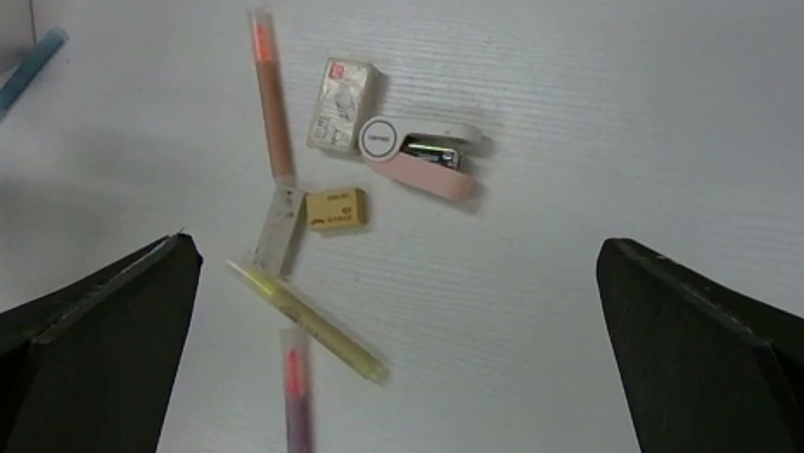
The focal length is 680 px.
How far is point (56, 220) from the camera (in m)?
0.489
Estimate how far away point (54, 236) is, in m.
0.488
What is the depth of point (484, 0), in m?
0.394
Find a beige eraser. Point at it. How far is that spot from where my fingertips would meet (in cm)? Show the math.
Where the fingertips would meet: at (393, 250), depth ≈ 14.9 cm
Beige eraser: at (336, 208), depth ≈ 39.4 cm
Forward = object depth - fingertip depth = 39.4 - 14.9 = 24.5 cm
Right of the fingertips ≈ -3.3 cm
Down from the fingertips ≈ 1.0 cm
Distance = √(forward² + right² + down²) = √(24.5² + (-3.3)² + 1.0²) = 24.7 cm
